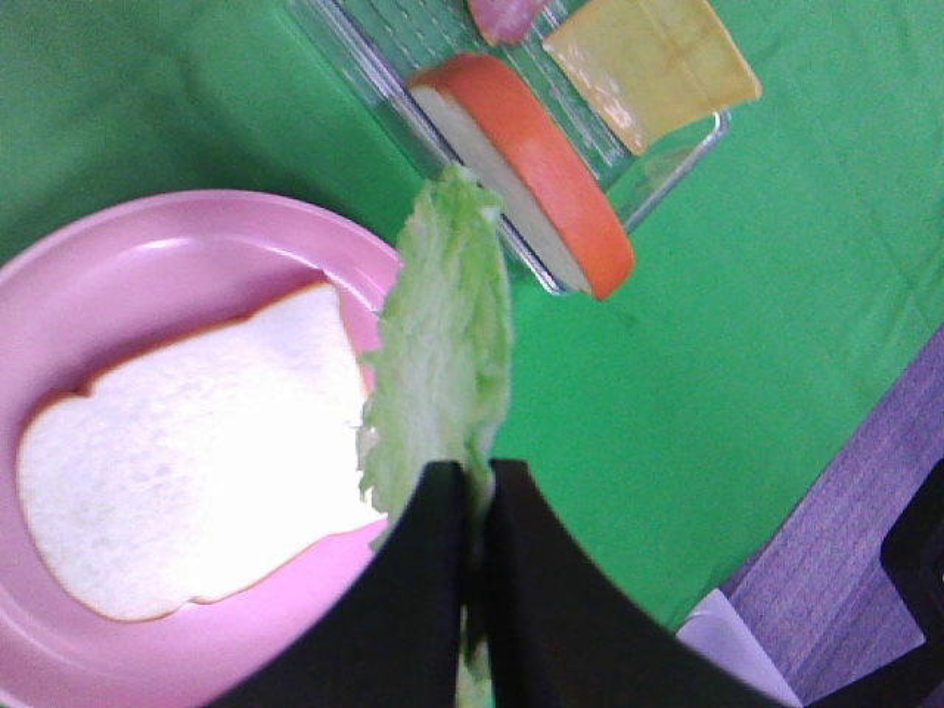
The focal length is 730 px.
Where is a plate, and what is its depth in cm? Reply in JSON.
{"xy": [145, 272], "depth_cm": 28.2}
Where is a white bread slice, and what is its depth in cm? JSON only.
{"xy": [201, 465], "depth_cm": 27.7}
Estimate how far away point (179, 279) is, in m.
0.288
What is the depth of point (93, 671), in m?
0.270
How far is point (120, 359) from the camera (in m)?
0.276
